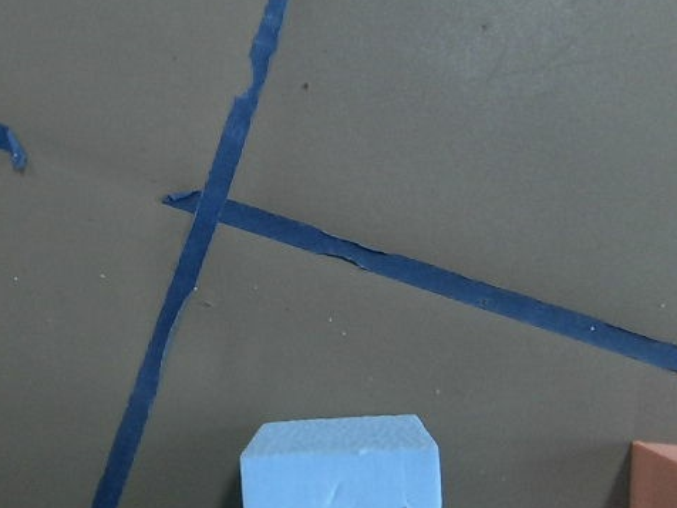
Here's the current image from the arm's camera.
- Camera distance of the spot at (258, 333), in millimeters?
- About 252 mm
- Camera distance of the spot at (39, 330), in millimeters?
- About 252 mm
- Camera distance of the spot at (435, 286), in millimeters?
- About 253 mm
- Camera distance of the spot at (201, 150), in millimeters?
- About 257 mm
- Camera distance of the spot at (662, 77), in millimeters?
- About 256 mm
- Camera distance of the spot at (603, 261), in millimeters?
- About 252 mm
